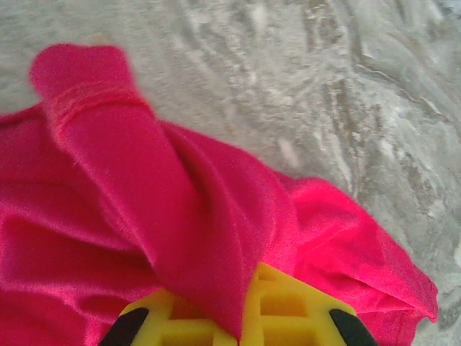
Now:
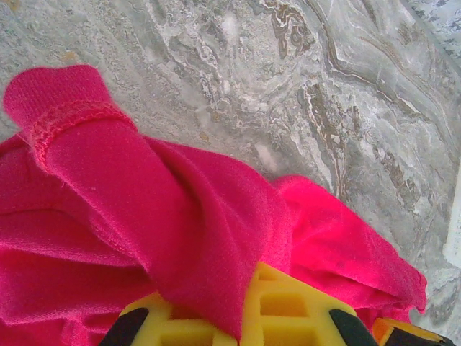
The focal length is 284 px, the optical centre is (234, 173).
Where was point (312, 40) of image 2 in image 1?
[340, 33]
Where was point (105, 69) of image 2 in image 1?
[134, 54]
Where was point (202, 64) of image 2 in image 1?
[230, 54]
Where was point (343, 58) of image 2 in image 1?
[369, 54]
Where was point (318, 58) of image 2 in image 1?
[344, 53]
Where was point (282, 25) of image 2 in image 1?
[311, 17]
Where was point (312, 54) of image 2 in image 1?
[339, 48]
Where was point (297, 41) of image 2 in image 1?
[325, 34]
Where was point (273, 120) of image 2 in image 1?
[297, 114]
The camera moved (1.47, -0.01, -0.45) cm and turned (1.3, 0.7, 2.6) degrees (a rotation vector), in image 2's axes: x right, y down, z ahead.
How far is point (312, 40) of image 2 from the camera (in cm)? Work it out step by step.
Same point in image 1: (340, 33)
Lens distortion: small
Corrected for the turn = (340, 33) rotated by (-1.3, -0.7, -2.6) degrees = (329, 37)
Disparity in x = 329 - 312 = 17 px
Pixels from centre = 329 - 234 = 95 px
Depth = (focal length * move right - pixels from centre * move ahead) / disparity = (284 * 1.47 - 95 * (-0.45)) / 17 = (417.48 - (-42.75)) / 17 = 460.23 / 17 = 27.1 cm
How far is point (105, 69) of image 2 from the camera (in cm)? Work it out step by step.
Same point in image 1: (134, 54)
Lens distortion: small
Corrected for the turn = (134, 54) rotated by (-1.3, -0.7, -2.6) degrees = (126, 66)
Disparity in x = 126 - 105 = 21 px
Pixels from centre = 126 - 234 = -108 px
Depth = (focal length * move right - pixels from centre * move ahead) / disparity = (284 * 1.47 - (-108) * (-0.45)) / 21 = (417.48 - 48.6) / 21 = 368.88 / 21 = 17.6 cm
